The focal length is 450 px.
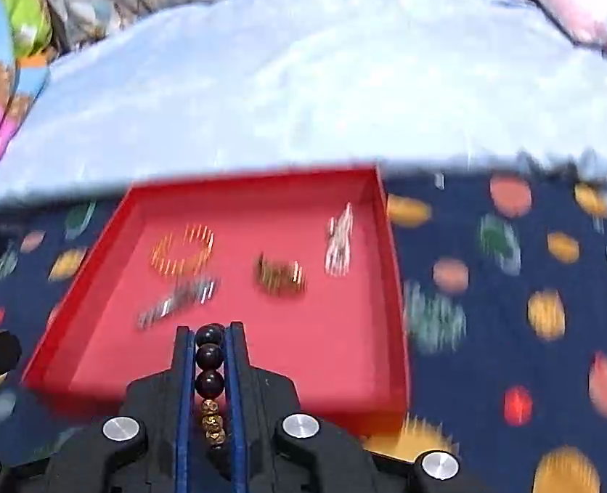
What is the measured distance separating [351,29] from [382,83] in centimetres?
29.4

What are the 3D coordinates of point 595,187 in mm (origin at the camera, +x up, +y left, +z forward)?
(61, -342, 436)

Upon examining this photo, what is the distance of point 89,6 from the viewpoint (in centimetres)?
103.6

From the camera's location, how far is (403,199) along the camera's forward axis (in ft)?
1.43

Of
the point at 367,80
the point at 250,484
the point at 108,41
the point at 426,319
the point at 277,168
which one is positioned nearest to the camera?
the point at 250,484

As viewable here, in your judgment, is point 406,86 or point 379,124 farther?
point 406,86

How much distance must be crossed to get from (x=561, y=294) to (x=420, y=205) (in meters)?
0.16

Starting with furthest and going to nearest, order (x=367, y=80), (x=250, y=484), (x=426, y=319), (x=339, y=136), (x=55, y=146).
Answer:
(x=367, y=80) → (x=55, y=146) → (x=339, y=136) → (x=426, y=319) → (x=250, y=484)

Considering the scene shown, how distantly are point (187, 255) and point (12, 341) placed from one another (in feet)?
0.80

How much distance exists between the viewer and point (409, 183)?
44.9 cm

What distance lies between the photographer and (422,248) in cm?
38.5

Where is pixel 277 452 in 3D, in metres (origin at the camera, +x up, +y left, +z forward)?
(-0.037, 0.003, 0.075)

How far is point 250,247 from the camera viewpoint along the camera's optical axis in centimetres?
40.7

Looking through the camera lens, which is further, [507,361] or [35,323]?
[35,323]

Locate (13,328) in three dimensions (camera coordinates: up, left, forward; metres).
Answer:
(-0.080, 0.263, 0.348)

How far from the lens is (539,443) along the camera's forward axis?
23.9 cm

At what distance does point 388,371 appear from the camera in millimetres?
295

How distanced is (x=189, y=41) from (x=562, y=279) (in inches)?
33.16

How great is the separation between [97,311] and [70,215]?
19.6 cm

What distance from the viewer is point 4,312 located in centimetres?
36.5

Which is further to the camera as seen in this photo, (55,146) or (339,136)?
(55,146)

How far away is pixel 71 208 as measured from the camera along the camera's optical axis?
49.5 centimetres

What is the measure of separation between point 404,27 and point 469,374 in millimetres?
746
